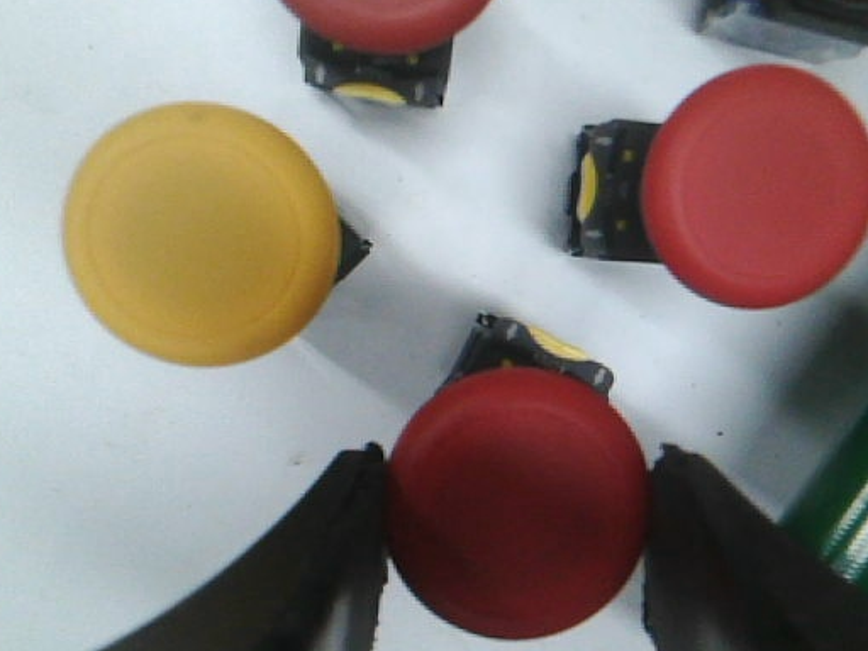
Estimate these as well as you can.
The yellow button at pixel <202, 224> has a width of 4 cm.
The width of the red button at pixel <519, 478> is 4 cm.
